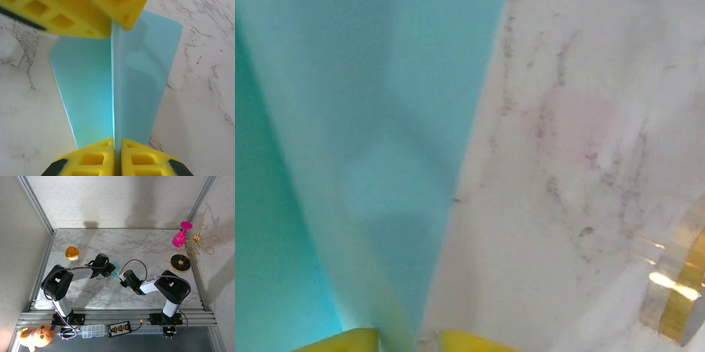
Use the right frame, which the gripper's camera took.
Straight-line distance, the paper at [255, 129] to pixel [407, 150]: 0.05 m.
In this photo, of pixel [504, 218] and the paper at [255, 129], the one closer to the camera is the paper at [255, 129].
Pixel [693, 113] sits 0.32 m from the camera.
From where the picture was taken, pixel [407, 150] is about 0.13 m away.
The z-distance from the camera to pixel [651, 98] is 0.25 m.
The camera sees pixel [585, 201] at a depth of 0.24 m.
